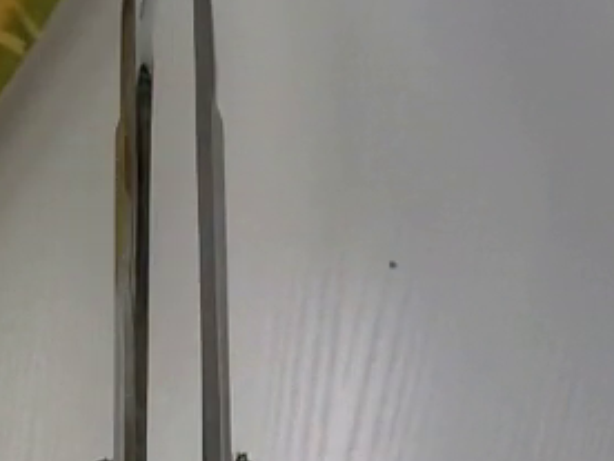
What's the range from the camera to the surface at (510, 395)? Around 315 millimetres.
I need to know if the surface at (194, 453) is closer than 170 millimetres to the camera. Return a boolean. False
How far is the surface at (399, 119) away from the surface at (194, 453)? Around 136 millimetres.
In three-dimensional space, how far apart are the surface at (510, 395) and the surface at (477, 203)? Around 68 millimetres.
Give me the direct distance from the surface at (254, 228) to the surface at (34, 335). Around 86 millimetres.
What's the depth to the surface at (477, 203)? Around 313 millimetres.
Please tell me the depth of the surface at (34, 335) as seen from the camera. Around 298 millimetres.
Where along the depth axis is the surface at (141, 63), counting from the camera? Around 301 millimetres.
